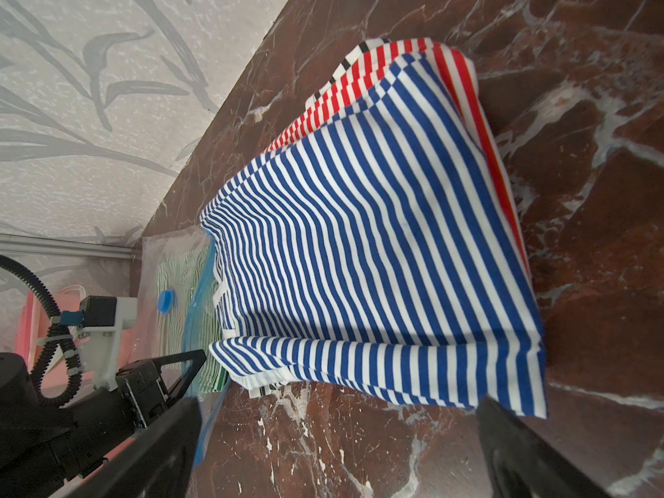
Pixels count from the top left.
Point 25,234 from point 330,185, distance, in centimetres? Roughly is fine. approximately 93 cm
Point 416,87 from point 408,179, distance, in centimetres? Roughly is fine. approximately 5 cm
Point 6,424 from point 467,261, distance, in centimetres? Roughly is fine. approximately 33 cm
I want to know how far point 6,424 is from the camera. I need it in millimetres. approximately 202 mm
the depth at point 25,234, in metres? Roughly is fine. approximately 0.71 m
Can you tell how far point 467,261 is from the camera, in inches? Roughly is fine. approximately 6 in
